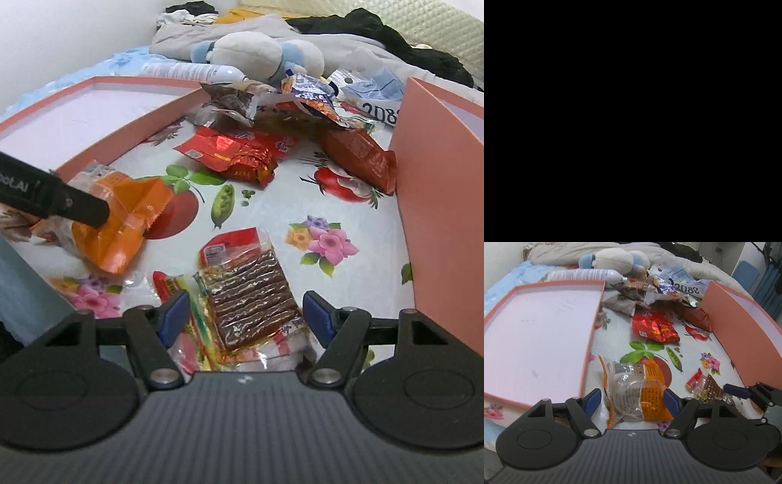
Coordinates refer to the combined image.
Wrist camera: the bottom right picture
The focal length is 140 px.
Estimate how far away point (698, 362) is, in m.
0.26
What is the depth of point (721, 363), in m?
0.27
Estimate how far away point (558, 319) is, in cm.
26.3
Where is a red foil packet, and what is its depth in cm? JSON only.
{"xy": [655, 325], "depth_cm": 28.1}
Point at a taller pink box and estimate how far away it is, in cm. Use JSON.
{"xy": [745, 346], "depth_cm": 23.8}
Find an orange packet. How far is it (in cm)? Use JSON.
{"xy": [652, 376], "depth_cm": 15.6}
